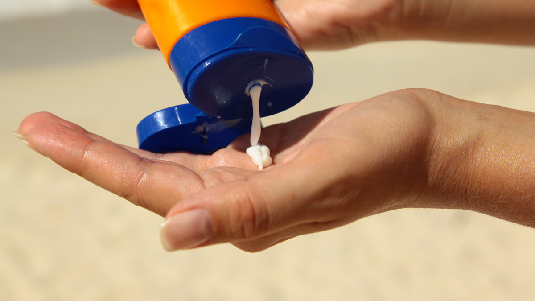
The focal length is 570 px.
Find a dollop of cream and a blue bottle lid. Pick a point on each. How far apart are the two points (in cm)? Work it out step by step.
Dollop of cream: at (256, 128), depth ≈ 24.4 cm
Blue bottle lid: at (239, 65), depth ≈ 21.9 cm
Difference across the image ≈ 2.4 cm
Depth difference = 24.4 − 21.9 = 2.5 cm
Distance = √(difference across the image² + depth difference²) = √(2.4² + 2.5²) = 3.5 cm
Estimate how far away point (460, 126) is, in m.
0.220
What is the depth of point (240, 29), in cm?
21.9
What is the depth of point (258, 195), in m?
0.178
